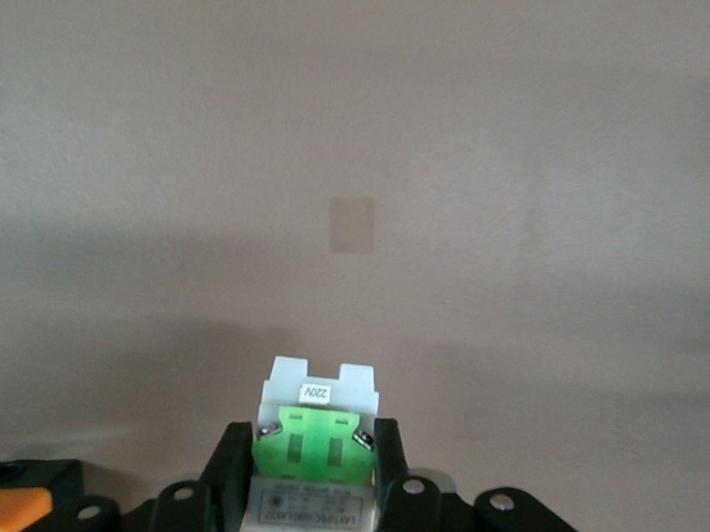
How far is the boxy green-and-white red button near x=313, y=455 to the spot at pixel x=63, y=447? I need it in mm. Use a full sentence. The actual distance between the boxy green-and-white red button near x=313, y=455 and the spot at pixel x=63, y=447 is close to 193 millimetres.
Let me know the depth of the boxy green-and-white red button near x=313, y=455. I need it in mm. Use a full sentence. Relative to the camera, the boxy green-and-white red button near x=313, y=455 sits at a depth of 147 millimetres.
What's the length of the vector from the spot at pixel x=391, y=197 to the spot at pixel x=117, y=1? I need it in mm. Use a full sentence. The vector from the spot at pixel x=391, y=197 to the spot at pixel x=117, y=1 has a length of 172 millimetres.
